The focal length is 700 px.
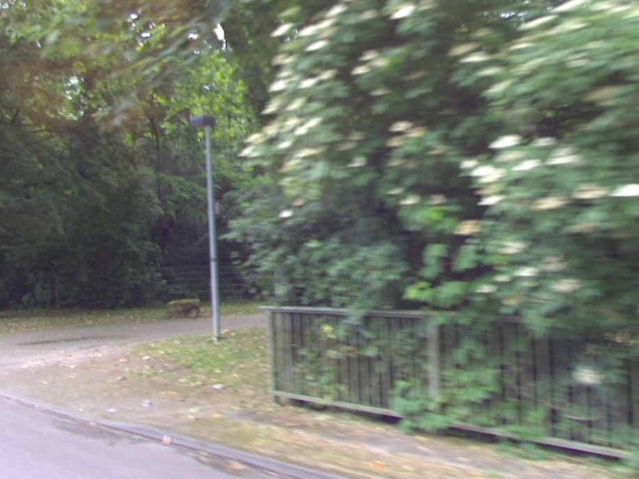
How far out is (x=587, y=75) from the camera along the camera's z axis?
3.86m

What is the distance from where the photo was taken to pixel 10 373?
33.8ft

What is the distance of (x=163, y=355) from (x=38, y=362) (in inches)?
77.0

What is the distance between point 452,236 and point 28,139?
17846mm

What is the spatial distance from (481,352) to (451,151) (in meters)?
1.53

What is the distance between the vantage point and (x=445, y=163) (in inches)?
196

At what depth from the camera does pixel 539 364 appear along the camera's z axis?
5364 millimetres

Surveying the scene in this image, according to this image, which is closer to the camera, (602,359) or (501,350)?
(602,359)

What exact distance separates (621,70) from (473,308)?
187 cm

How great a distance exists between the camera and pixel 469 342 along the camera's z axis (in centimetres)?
532

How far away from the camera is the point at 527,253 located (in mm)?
5353

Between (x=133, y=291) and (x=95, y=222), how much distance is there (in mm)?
2582

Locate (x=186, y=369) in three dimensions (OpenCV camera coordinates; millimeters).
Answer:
(-1852, 1767, 9777)

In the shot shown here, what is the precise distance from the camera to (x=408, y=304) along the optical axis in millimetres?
6026

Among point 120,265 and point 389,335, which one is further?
point 120,265

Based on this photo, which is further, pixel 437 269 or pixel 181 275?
pixel 181 275

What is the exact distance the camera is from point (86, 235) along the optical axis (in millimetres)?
21753

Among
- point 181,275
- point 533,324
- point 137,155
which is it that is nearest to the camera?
point 533,324

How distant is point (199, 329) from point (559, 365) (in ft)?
37.1

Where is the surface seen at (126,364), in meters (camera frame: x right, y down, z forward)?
(-2.88, 1.83, 10.53)

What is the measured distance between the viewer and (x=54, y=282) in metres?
22.5

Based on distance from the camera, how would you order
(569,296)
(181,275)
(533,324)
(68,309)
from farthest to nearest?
(181,275) → (68,309) → (533,324) → (569,296)

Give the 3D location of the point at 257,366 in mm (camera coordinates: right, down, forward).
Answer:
(-817, 1654, 9249)
